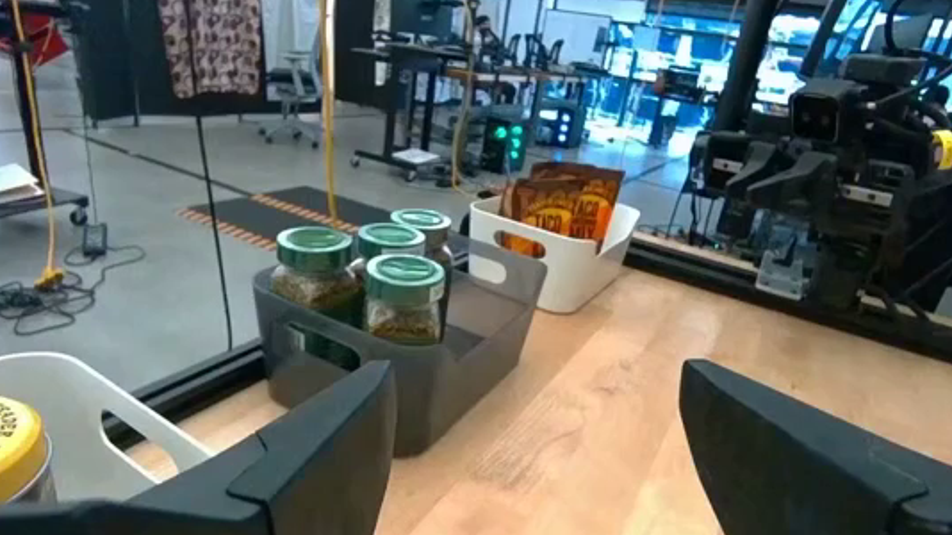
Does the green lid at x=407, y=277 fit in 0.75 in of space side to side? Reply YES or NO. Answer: NO
